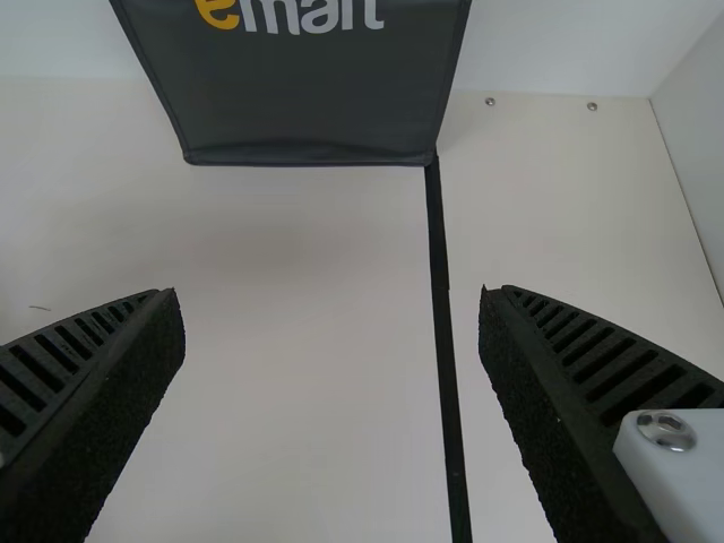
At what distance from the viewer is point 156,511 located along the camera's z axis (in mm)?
372

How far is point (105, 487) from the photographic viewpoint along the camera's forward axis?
0.079 metres

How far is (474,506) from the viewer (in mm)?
386

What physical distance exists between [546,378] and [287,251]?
16.52 inches

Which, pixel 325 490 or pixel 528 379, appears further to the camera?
pixel 325 490

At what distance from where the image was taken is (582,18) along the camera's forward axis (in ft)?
1.651

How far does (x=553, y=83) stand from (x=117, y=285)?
588mm

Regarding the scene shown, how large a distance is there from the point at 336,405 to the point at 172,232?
25.9cm

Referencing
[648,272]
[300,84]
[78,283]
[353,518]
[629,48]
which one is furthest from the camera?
[629,48]

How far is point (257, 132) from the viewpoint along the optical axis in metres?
0.482

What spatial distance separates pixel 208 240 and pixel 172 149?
0.138 metres

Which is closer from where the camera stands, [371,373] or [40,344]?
[40,344]

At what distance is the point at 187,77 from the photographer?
41.4cm

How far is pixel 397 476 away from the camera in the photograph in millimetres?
393

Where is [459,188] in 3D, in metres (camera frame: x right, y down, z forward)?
(0.115, -0.098, 0.528)

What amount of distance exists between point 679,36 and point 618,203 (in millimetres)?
210

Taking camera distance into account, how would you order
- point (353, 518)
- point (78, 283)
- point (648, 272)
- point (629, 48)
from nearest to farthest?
point (353, 518), point (78, 283), point (648, 272), point (629, 48)

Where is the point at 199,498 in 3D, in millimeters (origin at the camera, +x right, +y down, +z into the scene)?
(-140, 195, 378)

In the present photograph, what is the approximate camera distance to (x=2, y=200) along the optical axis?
49.3 centimetres

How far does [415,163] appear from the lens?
533 millimetres

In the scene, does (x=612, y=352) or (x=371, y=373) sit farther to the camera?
(x=371, y=373)

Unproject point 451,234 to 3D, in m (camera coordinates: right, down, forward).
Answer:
(0.100, -0.041, 0.500)

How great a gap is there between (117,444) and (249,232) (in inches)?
16.59
